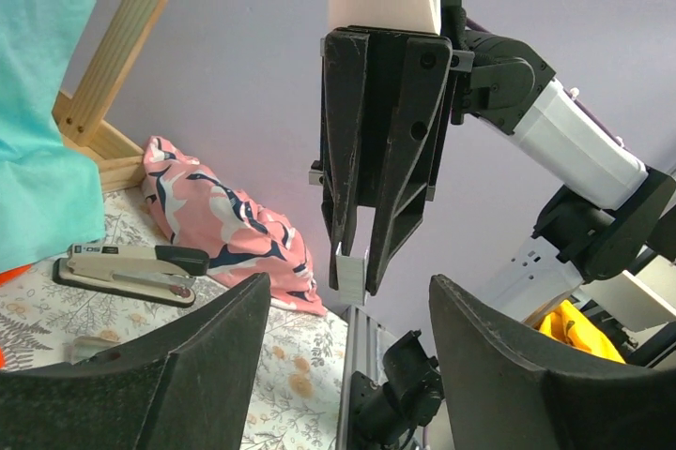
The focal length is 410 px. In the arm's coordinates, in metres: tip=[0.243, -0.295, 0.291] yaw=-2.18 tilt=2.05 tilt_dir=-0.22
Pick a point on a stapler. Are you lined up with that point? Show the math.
Stapler: at (147, 274)
Going straight down, the gripper lands: below the image
Error right in the image ≈ -0.123 m
Error up in the image ≈ 0.306 m
Image right, in the arm's axes = (cos(yaw), sin(yaw)) = (cos(-2.18), sin(-2.18)) = (-0.572, -0.820)
Image up, in the arm's axes = (-sin(yaw), cos(yaw)) = (0.820, -0.572)
Move = error right × image right + error up × image up = -0.123 × (-0.572, -0.820) + 0.306 × (0.820, -0.572) = (0.321, -0.074) m
Target = tip + move = (0.243, -0.295) + (0.321, -0.074) = (0.564, -0.369) m
Distance to move = √(0.321² + (-0.074)²) = 0.329 m
Lined up (within 0.02 m)? 0.329 ≥ 0.02, so no
